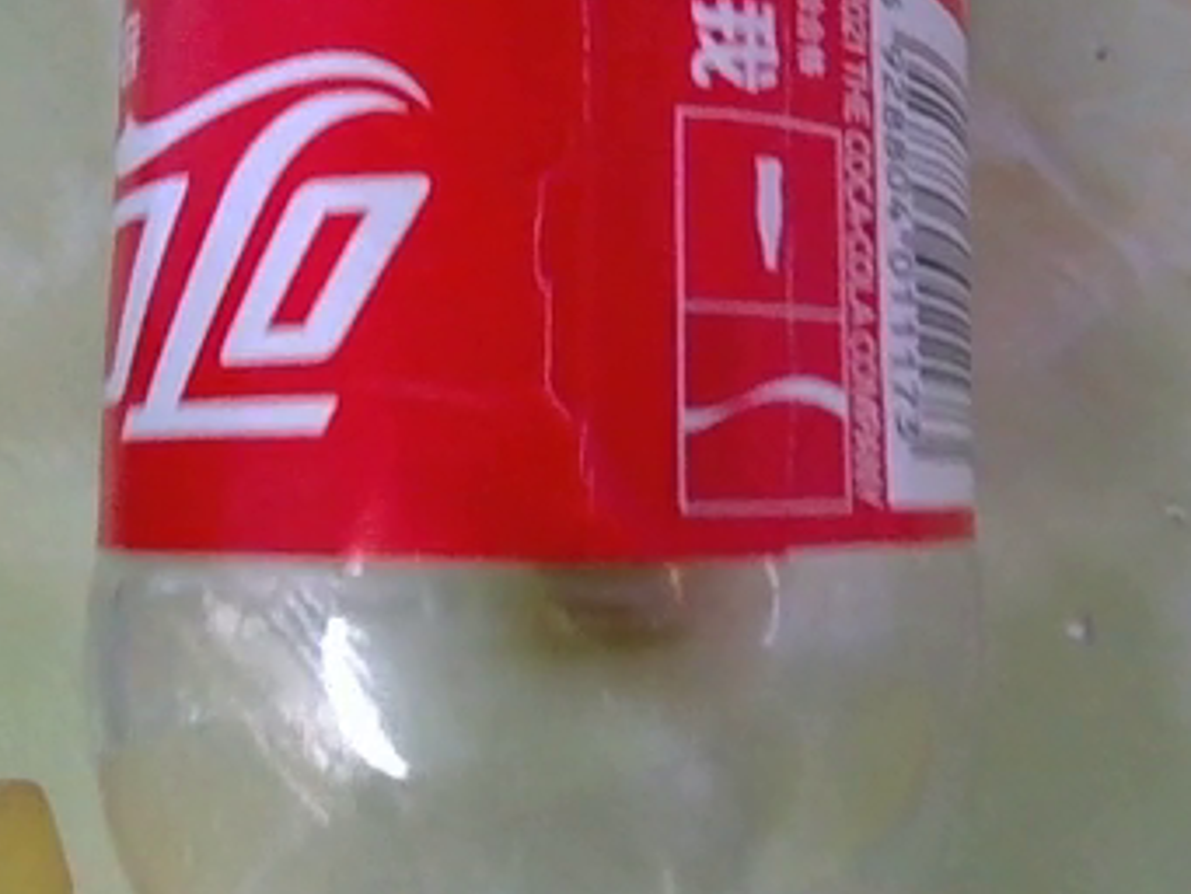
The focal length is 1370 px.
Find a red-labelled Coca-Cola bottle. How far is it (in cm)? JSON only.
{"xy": [536, 637], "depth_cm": 7.6}
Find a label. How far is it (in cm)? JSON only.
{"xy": [543, 235], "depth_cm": 7.4}
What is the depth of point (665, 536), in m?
0.07
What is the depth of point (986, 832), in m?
0.12
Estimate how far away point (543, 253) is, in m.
0.07
